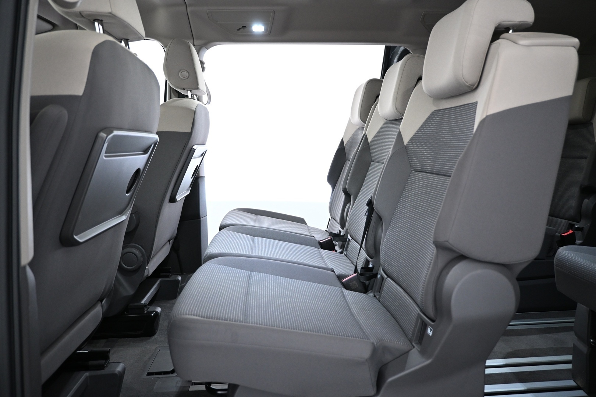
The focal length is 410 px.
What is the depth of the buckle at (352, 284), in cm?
120.2
